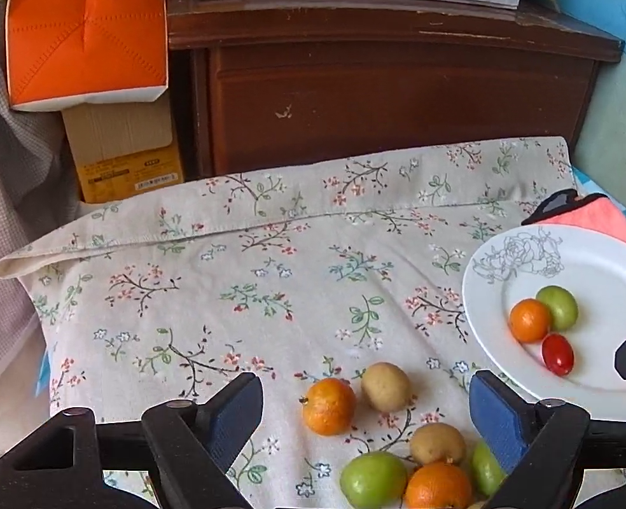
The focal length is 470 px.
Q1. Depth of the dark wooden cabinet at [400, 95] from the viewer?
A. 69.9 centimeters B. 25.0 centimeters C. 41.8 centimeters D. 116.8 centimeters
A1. C

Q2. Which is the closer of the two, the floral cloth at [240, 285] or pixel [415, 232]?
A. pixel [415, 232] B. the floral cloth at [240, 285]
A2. B

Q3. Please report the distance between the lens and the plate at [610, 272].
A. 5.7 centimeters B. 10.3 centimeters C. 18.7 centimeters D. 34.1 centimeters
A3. D

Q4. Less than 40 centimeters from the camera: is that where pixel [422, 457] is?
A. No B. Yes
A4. B

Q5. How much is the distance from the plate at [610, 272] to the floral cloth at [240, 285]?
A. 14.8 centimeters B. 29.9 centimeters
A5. B

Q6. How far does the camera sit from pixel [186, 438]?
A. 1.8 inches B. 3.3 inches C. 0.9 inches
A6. B

